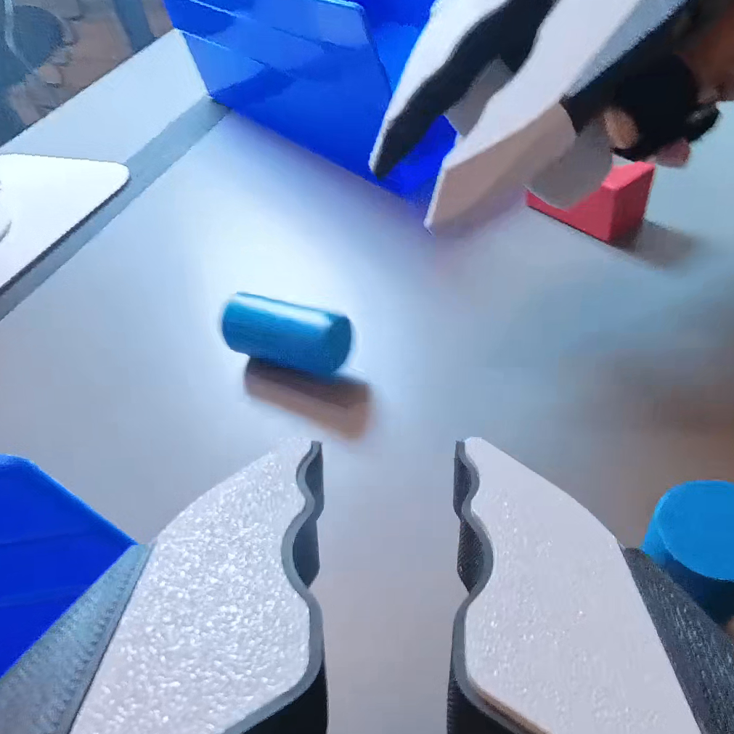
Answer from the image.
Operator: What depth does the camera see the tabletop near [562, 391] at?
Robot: 10.1 inches
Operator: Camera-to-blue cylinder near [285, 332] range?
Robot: 11.0 inches
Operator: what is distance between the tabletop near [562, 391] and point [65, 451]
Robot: 9.2 inches
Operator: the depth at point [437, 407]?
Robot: 10.4 inches
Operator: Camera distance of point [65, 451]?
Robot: 11.2 inches
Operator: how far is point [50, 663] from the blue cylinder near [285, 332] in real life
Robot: 8.4 inches
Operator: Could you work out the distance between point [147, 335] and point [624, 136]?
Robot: 9.9 inches
